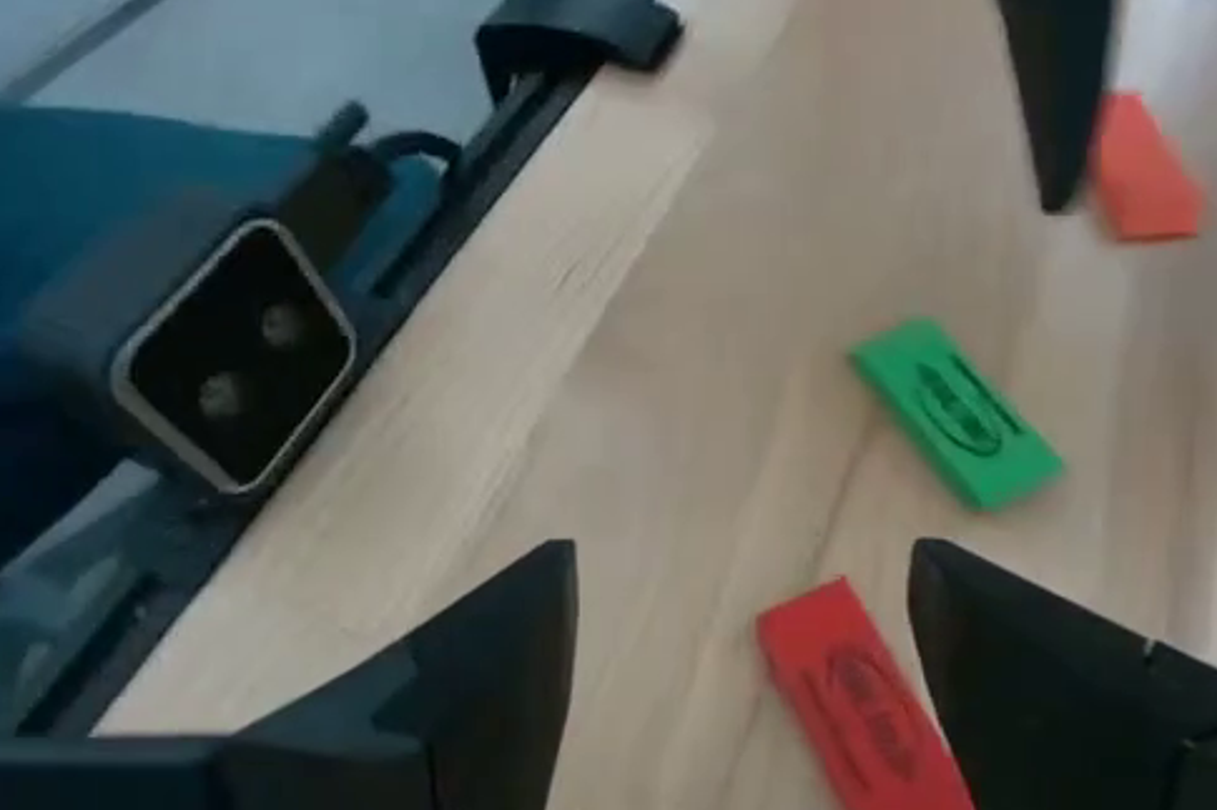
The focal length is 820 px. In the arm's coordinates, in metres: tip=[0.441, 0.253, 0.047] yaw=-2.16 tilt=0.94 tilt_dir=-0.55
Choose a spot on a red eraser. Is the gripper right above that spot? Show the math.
Red eraser: at (1147, 191)
Spot straight below the gripper: (737, 679)
Offset right in the image ≈ 0.109 m
Offset up in the image ≈ 0.120 m
Image right, in the arm's axes = (cos(yaw), sin(yaw)) = (cos(-2.16), sin(-2.16)) = (-0.556, -0.831)
Image up, in the arm's axes = (-sin(yaw), cos(yaw)) = (0.831, -0.556)
Move = offset right * image right + offset up * image up = 0.109 * (-0.556, -0.831) + 0.120 * (0.831, -0.556) = (0.039, -0.157) m
New position = tip + move = (0.441, 0.253) + (0.039, -0.157) = (0.480, 0.096) m
Length of the move = sqrt(0.039^2 + (-0.157)^2) = 0.162 m
Lined up (within 0.02 m)? 0.162 >= 0.02, so no
